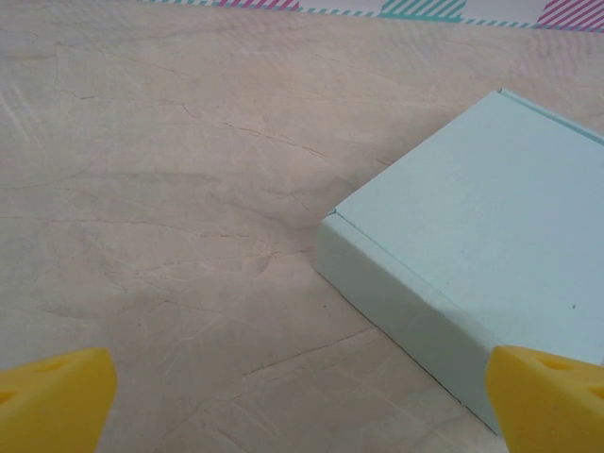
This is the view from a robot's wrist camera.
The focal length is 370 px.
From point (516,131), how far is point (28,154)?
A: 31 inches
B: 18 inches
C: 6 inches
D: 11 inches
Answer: D: 11 inches
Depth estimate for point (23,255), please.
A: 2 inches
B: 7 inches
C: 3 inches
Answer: B: 7 inches
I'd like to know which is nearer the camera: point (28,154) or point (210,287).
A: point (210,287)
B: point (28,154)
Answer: A: point (210,287)
